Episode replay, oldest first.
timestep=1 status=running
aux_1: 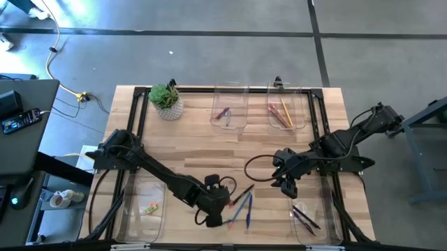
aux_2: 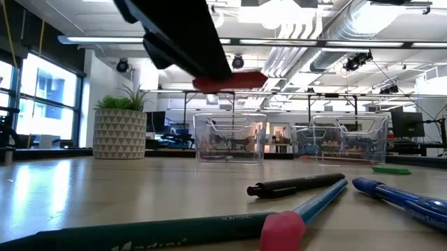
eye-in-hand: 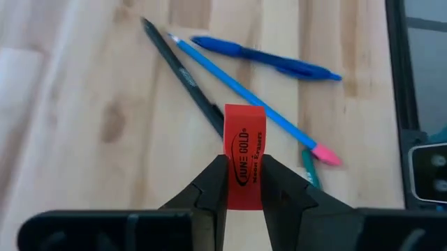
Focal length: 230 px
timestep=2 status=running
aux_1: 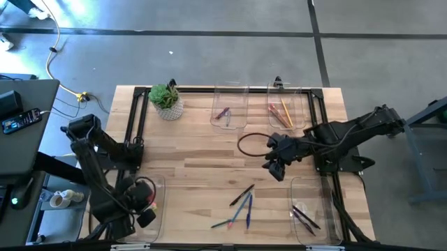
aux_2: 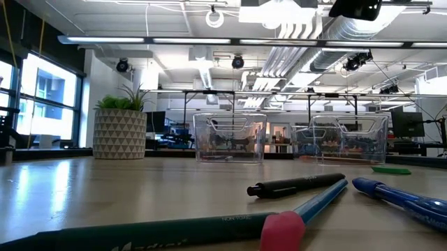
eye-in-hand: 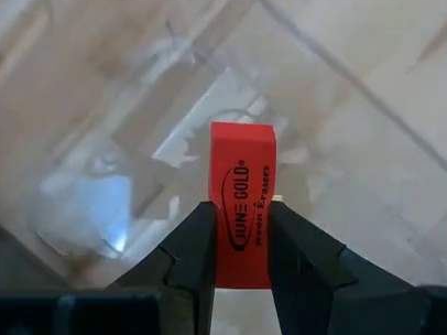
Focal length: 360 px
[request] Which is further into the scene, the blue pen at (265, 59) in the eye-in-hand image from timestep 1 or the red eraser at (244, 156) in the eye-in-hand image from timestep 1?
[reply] blue pen
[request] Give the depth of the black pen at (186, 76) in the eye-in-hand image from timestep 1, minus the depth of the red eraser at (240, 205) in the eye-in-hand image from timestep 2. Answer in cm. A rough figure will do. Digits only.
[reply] 10
